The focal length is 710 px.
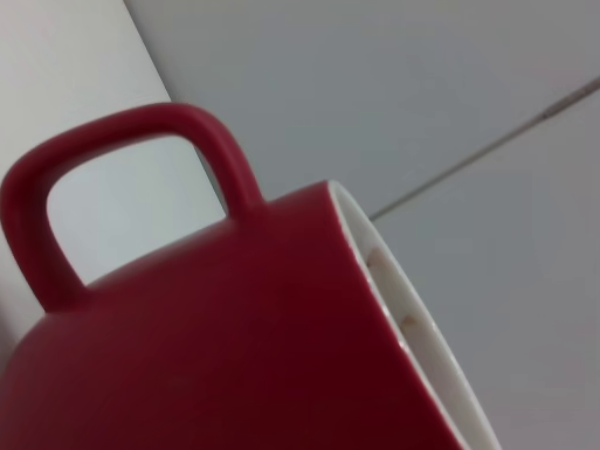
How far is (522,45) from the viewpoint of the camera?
382mm

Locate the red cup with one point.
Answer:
(227,372)

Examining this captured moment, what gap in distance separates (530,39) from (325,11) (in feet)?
0.386

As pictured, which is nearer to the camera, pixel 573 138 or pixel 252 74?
pixel 573 138

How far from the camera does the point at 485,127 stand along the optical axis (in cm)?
38.6

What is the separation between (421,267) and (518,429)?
110 mm

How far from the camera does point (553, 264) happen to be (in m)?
0.387

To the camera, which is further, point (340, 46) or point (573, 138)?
point (340, 46)

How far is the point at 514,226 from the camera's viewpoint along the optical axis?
1.269 ft

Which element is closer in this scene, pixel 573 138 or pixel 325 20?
pixel 573 138

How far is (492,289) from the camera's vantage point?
0.395 metres

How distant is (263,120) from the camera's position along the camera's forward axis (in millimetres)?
421

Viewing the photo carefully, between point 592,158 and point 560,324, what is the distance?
3.62 inches

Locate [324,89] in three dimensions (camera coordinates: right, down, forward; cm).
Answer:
(1.4, -8.0, 41.8)

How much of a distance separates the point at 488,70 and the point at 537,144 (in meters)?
0.049

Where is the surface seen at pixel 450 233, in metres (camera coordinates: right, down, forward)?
(0.083, 0.005, 0.391)

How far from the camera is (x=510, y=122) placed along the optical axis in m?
0.383

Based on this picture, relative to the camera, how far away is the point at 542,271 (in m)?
0.389
